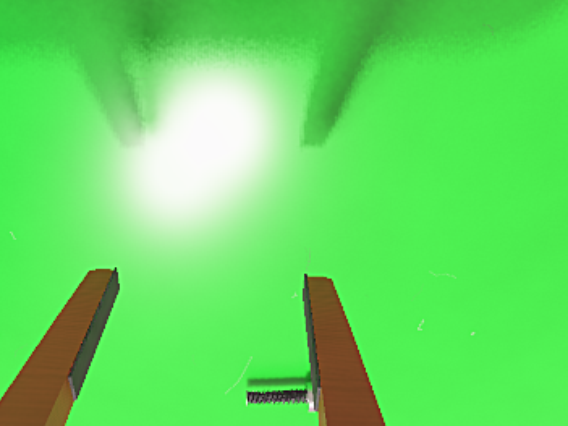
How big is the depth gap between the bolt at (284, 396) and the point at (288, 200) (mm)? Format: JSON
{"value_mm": 41}
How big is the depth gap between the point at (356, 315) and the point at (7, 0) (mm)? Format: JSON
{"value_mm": 70}
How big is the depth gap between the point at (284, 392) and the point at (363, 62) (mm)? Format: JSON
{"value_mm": 64}
